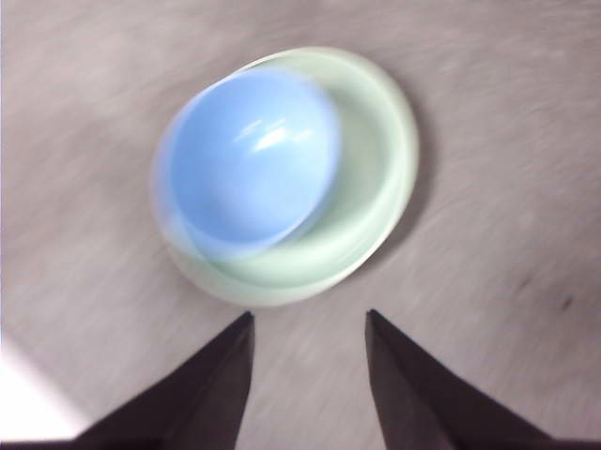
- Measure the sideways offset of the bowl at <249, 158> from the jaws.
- Left: 5 centimetres.
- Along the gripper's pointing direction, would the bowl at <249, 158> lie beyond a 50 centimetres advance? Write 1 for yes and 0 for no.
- 0
